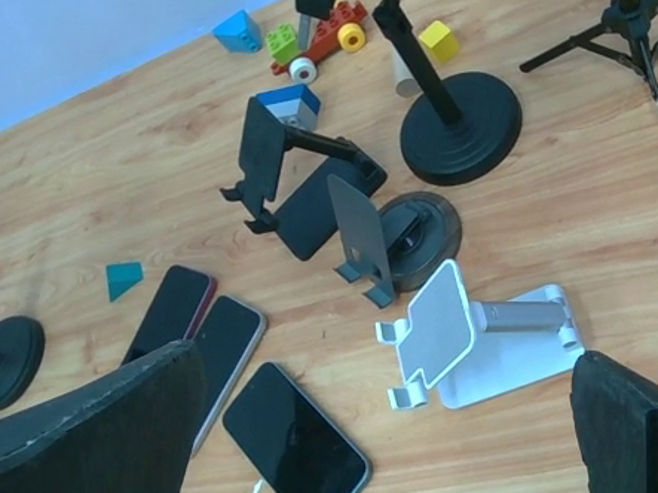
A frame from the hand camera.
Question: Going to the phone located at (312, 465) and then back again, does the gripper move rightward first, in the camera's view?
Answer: no

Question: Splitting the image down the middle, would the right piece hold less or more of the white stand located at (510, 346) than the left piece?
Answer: more

